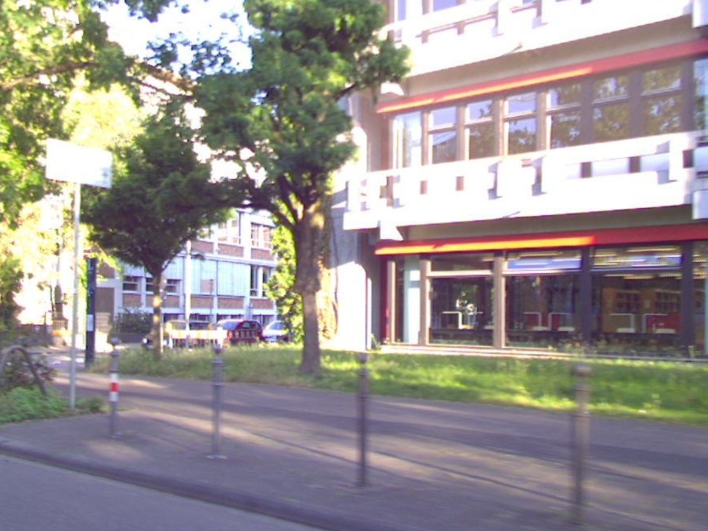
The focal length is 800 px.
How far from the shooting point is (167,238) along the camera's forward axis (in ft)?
58.6

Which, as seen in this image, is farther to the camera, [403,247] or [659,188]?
[403,247]

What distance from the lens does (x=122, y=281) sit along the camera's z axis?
45.5 meters

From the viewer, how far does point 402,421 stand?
10240mm

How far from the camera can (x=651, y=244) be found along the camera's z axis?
67.0 feet

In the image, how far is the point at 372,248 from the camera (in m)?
26.2

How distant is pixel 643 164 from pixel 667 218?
152cm

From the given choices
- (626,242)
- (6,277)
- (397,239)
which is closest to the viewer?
(626,242)

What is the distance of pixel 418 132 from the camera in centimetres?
2483

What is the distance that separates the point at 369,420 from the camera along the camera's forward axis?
10386 millimetres

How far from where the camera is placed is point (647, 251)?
79.1 ft

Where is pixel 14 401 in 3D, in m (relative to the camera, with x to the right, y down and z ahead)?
(-4.41, 1.71, 10.01)

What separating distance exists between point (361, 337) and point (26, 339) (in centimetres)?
1486

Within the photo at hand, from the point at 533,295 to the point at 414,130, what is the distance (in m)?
9.65

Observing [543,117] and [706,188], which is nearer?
[706,188]

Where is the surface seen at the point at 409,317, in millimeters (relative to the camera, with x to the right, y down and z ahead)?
(1641, 1550, 24724)

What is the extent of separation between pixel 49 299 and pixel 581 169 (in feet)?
98.9

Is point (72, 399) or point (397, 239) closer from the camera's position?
point (72, 399)

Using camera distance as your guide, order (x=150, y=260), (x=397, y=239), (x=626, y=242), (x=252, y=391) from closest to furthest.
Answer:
(x=252, y=391) → (x=150, y=260) → (x=626, y=242) → (x=397, y=239)

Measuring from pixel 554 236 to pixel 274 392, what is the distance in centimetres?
1077

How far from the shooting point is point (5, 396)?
10.6 metres

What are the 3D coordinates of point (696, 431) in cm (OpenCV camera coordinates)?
(392, 187, 967)

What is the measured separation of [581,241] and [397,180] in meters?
5.43
